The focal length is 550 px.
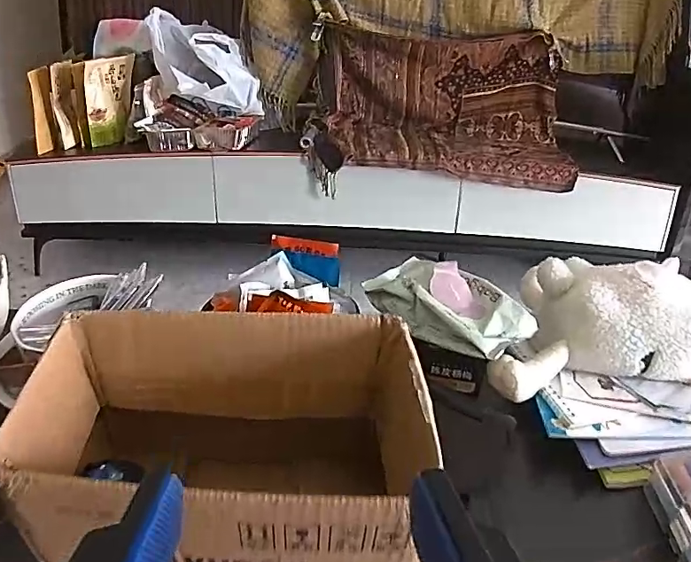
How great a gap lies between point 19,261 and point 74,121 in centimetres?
59.3

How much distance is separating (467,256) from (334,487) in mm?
1211

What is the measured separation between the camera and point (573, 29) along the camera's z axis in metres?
1.359

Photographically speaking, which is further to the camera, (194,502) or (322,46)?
(322,46)

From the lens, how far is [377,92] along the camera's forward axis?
1492mm

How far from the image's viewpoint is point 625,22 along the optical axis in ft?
4.353

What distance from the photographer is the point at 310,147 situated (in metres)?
1.373

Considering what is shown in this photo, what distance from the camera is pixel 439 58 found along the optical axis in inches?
56.50

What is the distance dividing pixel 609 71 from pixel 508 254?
0.656m

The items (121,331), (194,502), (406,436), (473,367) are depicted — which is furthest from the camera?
(473,367)

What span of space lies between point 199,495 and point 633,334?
1.370ft

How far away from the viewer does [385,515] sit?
0.230 m

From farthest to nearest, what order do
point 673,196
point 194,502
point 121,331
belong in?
point 673,196 > point 121,331 > point 194,502

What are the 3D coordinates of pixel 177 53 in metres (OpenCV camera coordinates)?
(-0.460, -0.656, 1.401)

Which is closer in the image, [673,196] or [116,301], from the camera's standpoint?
[116,301]

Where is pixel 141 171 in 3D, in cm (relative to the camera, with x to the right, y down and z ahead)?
(-55.0, -30.8, 139.4)

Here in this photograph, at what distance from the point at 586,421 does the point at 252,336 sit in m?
0.309

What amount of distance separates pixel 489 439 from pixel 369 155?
1043 millimetres

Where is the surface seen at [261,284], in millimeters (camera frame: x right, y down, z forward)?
(-74, 2, 482)

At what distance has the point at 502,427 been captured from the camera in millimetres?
425

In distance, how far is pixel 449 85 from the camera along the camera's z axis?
4.841 ft

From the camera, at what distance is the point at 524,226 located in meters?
1.429

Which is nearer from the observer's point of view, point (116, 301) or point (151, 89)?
point (116, 301)
